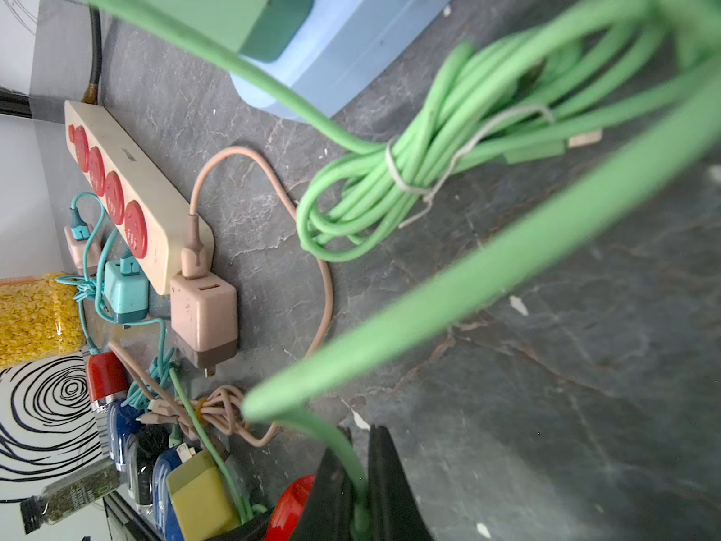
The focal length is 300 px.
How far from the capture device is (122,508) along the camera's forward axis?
1.683 ft

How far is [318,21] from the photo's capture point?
3.39 inches

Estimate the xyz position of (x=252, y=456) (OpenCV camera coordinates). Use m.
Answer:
(-0.074, 0.118, 0.207)

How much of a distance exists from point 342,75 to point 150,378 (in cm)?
26.1

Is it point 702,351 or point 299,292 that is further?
point 299,292

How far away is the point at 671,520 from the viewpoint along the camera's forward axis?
0.076 meters

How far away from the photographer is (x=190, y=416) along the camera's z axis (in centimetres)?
21.4

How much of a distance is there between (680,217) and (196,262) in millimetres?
207

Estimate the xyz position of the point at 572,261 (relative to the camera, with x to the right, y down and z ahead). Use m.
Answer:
(0.057, -0.002, 0.082)

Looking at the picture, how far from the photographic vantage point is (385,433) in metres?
0.088

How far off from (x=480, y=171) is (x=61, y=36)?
55.9cm

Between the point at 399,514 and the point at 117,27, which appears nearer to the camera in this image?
the point at 399,514

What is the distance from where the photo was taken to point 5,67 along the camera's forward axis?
554 millimetres

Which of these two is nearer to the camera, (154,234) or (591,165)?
(591,165)

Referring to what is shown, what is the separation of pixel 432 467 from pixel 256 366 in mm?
118

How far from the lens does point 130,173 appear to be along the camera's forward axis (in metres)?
0.218

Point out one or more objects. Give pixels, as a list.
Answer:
- green cable (475, 280)
- shaver (293, 506)

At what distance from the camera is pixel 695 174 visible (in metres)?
0.066
